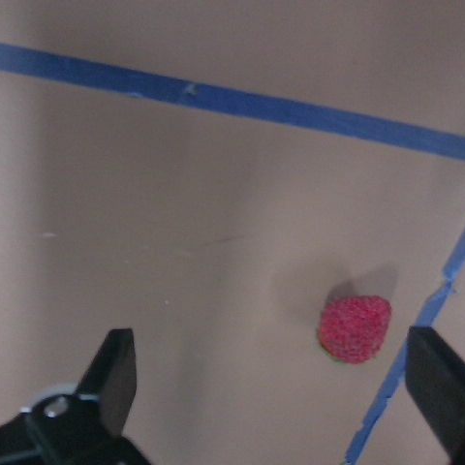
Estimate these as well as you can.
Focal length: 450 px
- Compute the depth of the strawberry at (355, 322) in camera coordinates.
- Approx. 20.0 cm
